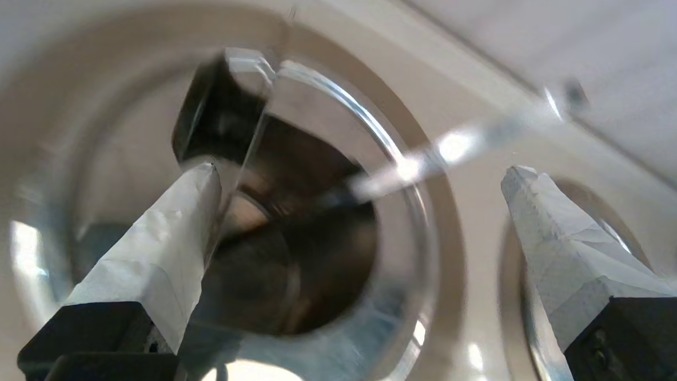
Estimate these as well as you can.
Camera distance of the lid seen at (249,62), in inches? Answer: 10.2in
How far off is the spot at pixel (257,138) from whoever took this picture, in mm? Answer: 250mm
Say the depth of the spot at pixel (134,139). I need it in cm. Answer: 21.0cm
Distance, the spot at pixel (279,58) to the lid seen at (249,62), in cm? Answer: 2.5cm
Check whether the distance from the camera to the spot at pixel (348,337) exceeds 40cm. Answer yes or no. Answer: no
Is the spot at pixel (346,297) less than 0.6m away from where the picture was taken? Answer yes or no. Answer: yes
